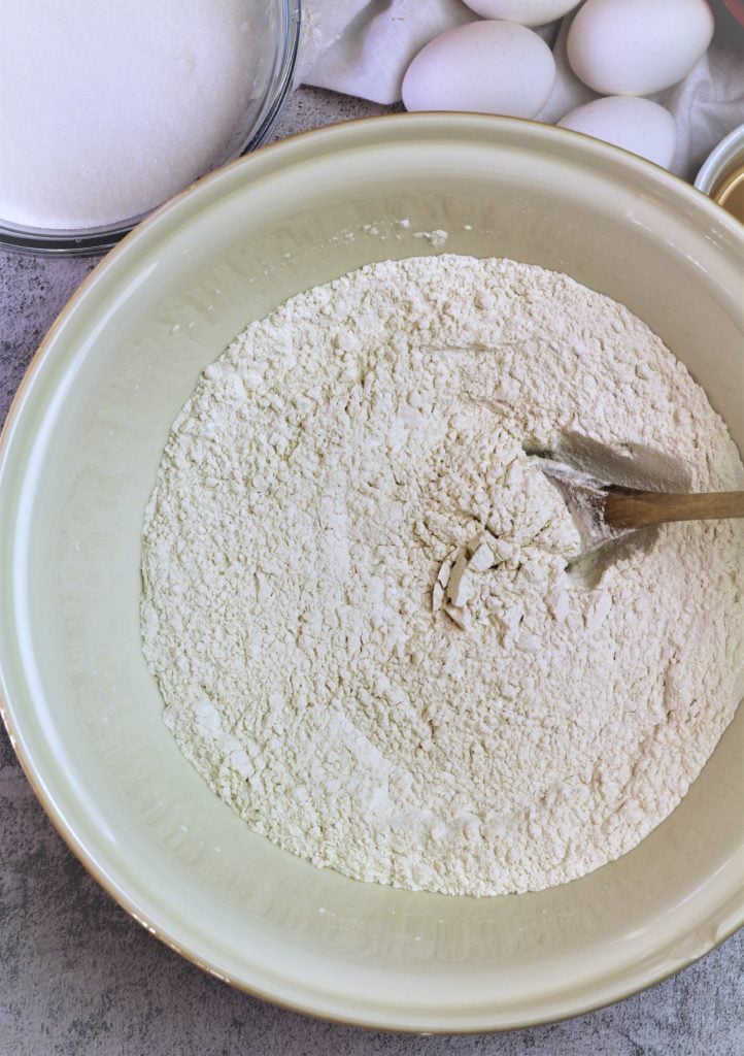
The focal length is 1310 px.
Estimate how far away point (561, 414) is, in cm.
46.7
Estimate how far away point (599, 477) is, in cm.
48.8
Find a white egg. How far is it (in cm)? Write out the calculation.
Pixel: (481, 71)
Edge pixels: (403, 78), (554, 66)
Apparent span = √((554 − 403)² + (78 − 66)²) = 151 px
Physical span ≈ 5.7 cm
Depth = focal length × physical span ÷ apparent span = 1310 × 5.7 ÷ 151 = 49.5 cm
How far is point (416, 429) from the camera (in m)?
0.468
